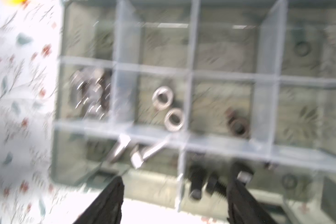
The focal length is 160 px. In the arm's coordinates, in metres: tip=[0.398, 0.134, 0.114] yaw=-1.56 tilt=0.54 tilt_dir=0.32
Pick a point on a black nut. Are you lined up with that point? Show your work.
Black nut: pixel (237, 126)
Going straight down, the gripper lands at: (183, 157)
Gap right in the image ≈ 0.059 m
Gap up in the image ≈ 0.020 m
Image right, in the arm's axes = (cos(yaw), sin(yaw)) = (cos(-1.56), sin(-1.56)) = (0.011, -1.000)
Image up, in the arm's axes = (-sin(yaw), cos(yaw)) = (1.000, 0.011)
Move = gap right × image right + gap up × image up = 0.059 × (0.011, -1.000) + 0.020 × (1.000, 0.011) = (0.021, -0.059) m
Goal = tip + move = (0.398, 0.134) + (0.021, -0.059) = (0.419, 0.075) m
Length of the move = √(0.021² + (-0.059)²) = 0.063 m
Lined up (within 0.02 m)? 0.063 ≥ 0.02, so no
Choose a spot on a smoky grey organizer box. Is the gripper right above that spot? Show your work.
Smoky grey organizer box: pixel (58, 153)
Going straight down, the gripper lands at: (183, 157)
Gap right in the image ≈ -0.146 m
Gap up in the image ≈ -0.007 m, ignoring height (the point only appears above the landing spot because of the viewpoint)
Image right, in the arm's axes = (cos(yaw), sin(yaw)) = (cos(-1.56), sin(-1.56)) = (0.011, -1.000)
Image up, in the arm's axes = (-sin(yaw), cos(yaw)) = (1.000, 0.011)
Move = gap right × image right + gap up × image up = -0.146 × (0.011, -1.000) + (-0.007) × (1.000, 0.011) = (-0.009, 0.146) m
Goal = tip + move = (0.398, 0.134) + (-0.009, 0.146) = (0.389, 0.280) m
Length of the move = √((-0.009)² + 0.146²) = 0.146 m
Lined up (within 0.02 m)? 0.146 ≥ 0.02, so no
